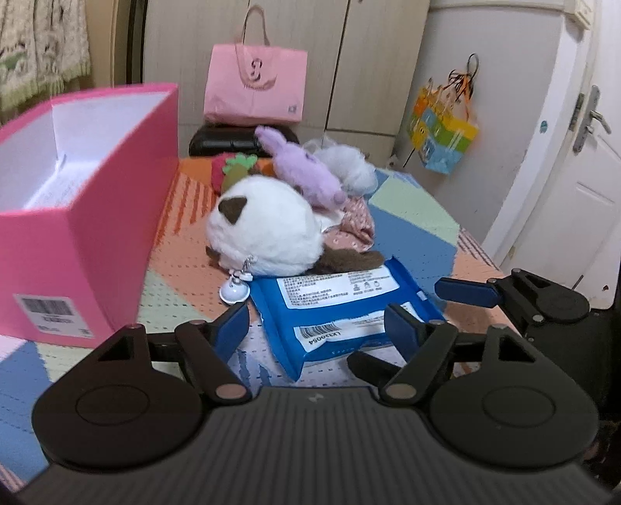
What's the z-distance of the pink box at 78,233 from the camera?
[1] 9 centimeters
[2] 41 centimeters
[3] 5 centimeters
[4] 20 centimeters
[1] 9 centimeters
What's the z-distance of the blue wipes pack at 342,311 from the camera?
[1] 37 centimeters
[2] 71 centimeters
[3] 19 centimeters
[3] 19 centimeters
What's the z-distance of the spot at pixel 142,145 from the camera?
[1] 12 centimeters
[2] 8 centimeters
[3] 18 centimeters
[3] 18 centimeters
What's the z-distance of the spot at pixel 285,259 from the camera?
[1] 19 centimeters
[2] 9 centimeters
[1] 19 centimeters
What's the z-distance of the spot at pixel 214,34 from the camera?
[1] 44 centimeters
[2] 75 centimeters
[2] 75 centimeters
